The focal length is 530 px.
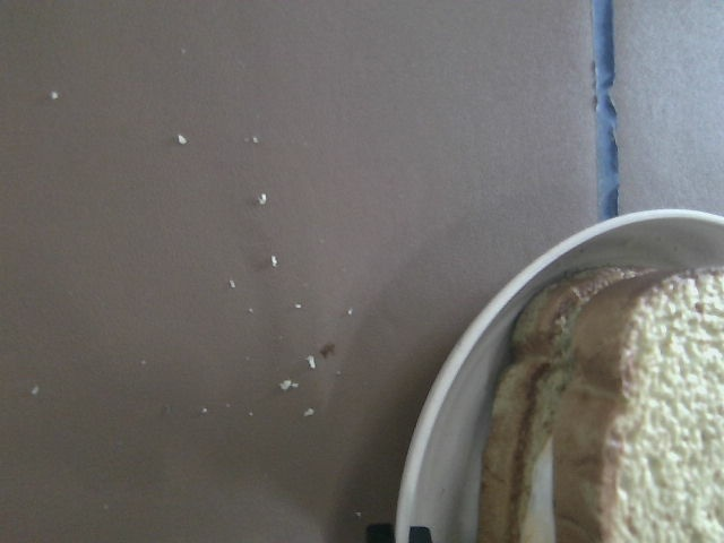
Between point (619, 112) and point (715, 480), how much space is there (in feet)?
0.439

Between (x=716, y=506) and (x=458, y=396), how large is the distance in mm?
72

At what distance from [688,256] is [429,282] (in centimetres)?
9.5

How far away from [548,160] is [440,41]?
0.057 metres

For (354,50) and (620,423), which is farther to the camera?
(354,50)

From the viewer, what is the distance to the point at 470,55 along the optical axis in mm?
182

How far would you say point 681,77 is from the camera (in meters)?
0.210

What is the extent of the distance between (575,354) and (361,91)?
0.103 metres

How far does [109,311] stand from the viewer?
14.7 centimetres

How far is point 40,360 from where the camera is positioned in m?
0.142

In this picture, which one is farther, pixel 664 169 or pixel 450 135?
pixel 664 169

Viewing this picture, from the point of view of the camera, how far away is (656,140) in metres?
0.206

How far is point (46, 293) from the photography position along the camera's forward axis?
143mm

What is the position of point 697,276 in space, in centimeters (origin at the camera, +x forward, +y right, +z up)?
(13.4, 8.5, -0.1)

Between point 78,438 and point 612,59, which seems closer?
point 78,438

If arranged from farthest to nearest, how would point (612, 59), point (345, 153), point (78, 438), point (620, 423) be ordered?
point (612, 59) > point (345, 153) > point (78, 438) > point (620, 423)

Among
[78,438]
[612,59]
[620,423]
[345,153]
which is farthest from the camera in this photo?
[612,59]

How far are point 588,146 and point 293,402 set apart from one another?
141mm

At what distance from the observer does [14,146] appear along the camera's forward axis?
14.1 centimetres

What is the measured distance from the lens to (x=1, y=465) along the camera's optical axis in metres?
0.139

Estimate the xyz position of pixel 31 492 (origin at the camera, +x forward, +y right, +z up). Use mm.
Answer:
(141, -89, -59)

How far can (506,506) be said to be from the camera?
0.477ft

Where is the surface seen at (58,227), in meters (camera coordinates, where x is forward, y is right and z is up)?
(0.144, -0.083, 0.013)
